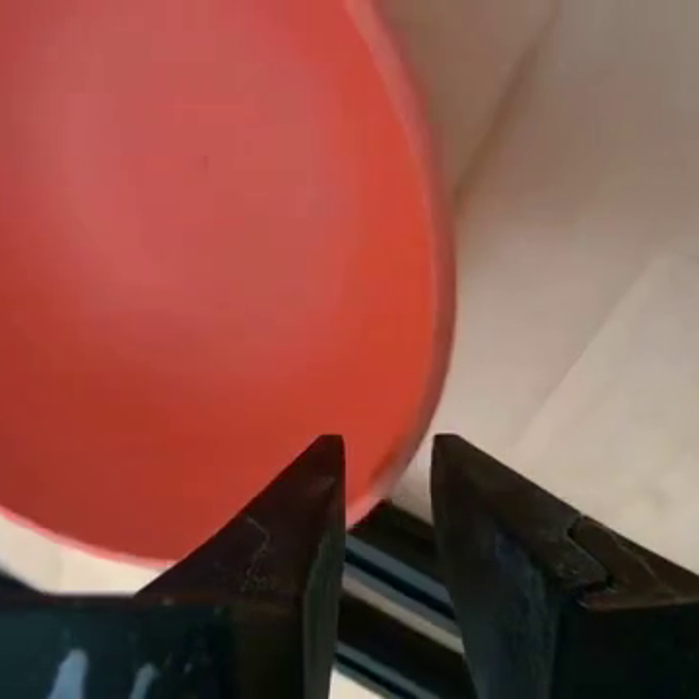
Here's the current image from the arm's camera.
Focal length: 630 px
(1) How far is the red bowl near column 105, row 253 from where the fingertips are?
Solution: Approx. 11.6 cm
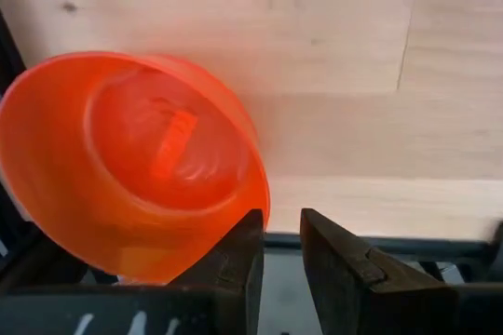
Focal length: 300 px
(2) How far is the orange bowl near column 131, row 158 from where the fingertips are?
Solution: Approx. 10.0 cm
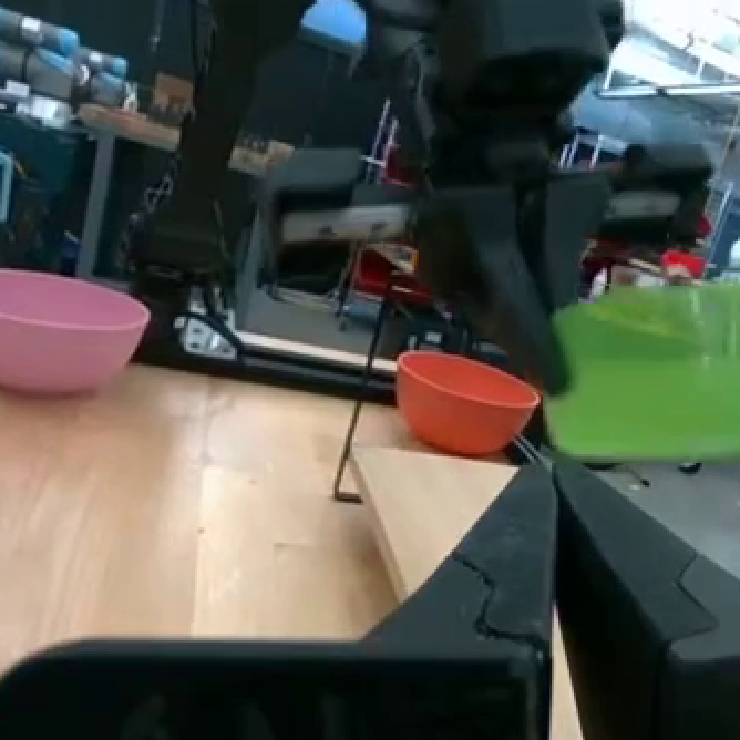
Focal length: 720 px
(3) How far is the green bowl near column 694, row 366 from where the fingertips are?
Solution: Approx. 10.2 cm
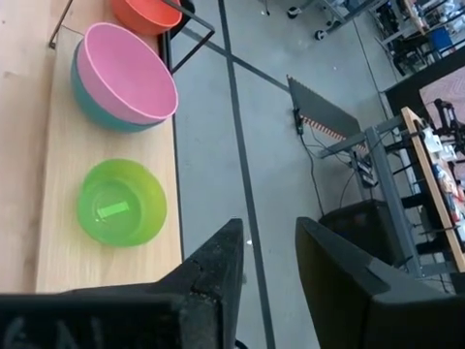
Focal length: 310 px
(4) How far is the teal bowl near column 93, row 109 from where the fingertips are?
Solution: Approx. 38.1 cm
